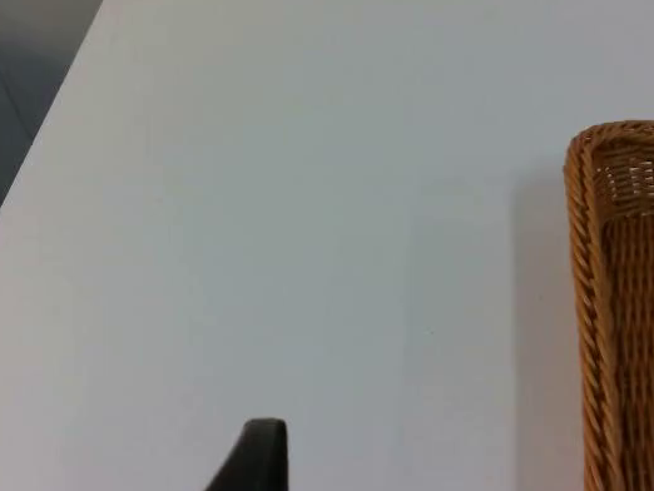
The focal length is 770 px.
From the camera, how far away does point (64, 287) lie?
50.8 cm

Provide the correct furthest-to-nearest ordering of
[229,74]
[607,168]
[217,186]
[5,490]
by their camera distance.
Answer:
[229,74]
[217,186]
[607,168]
[5,490]

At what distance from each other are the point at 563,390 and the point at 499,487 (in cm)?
7.1

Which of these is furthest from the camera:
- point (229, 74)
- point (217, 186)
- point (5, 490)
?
point (229, 74)

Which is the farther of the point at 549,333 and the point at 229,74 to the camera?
the point at 229,74

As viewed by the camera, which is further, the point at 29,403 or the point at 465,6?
the point at 465,6

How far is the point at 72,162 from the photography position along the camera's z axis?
1.931ft

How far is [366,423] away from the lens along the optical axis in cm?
43.0

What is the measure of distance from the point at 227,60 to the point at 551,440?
41.4 cm

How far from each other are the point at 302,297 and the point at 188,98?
0.231 metres

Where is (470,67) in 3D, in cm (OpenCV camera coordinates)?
(11.7, -14.5, 63.4)

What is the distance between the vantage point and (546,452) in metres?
0.414

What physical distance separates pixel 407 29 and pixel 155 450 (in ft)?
1.388

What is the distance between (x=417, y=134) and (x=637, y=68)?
0.615 feet

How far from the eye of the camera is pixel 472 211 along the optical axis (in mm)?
530

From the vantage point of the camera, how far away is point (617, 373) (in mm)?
429

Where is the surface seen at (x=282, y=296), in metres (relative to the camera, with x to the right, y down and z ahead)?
(-0.029, 0.033, 0.492)

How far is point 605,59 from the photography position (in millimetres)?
630

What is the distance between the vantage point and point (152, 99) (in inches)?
24.93

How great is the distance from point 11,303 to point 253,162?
0.645 ft

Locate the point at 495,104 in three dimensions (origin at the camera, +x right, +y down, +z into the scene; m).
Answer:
(0.130, -0.109, 0.601)

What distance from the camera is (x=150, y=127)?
611 millimetres
